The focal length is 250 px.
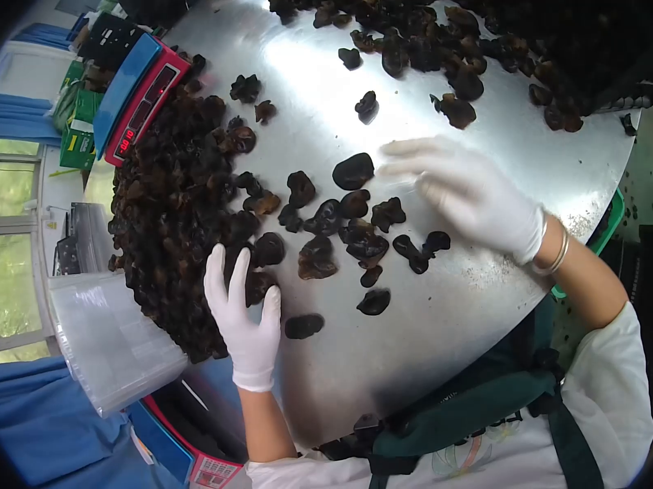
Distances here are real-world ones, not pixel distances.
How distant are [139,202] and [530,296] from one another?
1.915ft

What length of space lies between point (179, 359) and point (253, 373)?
243 millimetres

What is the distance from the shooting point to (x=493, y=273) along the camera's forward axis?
0.800 feet

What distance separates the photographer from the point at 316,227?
29.9cm

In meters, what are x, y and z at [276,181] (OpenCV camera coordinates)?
(-0.070, -0.088, 0.340)

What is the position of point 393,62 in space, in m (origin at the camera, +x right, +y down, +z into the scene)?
(0.090, -0.248, 0.265)

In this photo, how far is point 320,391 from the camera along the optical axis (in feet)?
1.07

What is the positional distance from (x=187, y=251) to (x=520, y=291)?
454mm

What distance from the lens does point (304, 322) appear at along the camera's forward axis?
0.31m

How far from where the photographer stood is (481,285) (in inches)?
9.76

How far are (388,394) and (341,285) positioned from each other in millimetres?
169

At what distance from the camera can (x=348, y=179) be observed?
28.8 centimetres

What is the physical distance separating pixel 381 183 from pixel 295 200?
0.11 metres

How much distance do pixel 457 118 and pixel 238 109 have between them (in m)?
0.33

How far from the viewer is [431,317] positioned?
0.27 metres

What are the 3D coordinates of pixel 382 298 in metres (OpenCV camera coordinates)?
(0.065, 0.062, 0.281)

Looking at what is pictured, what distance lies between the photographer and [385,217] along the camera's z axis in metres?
0.27

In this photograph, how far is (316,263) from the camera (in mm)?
301
